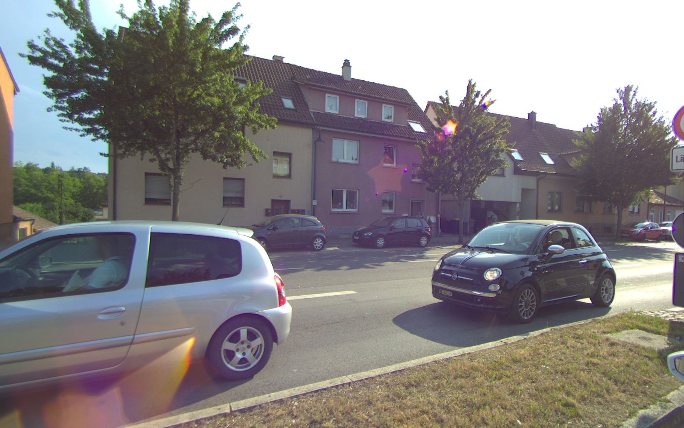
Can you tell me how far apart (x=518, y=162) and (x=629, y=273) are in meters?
18.2

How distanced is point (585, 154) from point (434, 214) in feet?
41.0

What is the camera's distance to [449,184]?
1933 cm

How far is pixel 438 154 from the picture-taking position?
743 inches

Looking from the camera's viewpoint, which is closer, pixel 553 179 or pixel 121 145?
pixel 121 145

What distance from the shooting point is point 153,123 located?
12.0 metres

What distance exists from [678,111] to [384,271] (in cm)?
645

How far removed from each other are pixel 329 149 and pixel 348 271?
1148 centimetres

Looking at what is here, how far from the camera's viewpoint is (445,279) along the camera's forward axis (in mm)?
5479

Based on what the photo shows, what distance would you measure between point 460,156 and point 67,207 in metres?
50.1

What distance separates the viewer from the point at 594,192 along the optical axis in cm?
2559

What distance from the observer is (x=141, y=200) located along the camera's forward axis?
15715 mm

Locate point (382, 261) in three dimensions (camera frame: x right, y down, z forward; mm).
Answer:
(1243, 1398, 11479)

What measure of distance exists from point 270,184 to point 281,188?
2.04ft

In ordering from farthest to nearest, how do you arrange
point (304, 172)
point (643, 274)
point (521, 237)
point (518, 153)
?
point (518, 153), point (304, 172), point (643, 274), point (521, 237)

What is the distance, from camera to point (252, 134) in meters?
17.6

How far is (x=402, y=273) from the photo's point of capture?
929cm

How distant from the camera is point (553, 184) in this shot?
2846 centimetres

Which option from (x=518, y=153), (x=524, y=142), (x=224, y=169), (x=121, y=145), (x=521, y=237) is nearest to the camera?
(x=521, y=237)

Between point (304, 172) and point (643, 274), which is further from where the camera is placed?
point (304, 172)

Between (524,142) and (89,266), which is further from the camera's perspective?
(524,142)

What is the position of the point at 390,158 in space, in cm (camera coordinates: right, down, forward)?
(317, -381, 2394)

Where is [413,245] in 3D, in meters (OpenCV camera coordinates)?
(3.38, 1.37, 17.26)
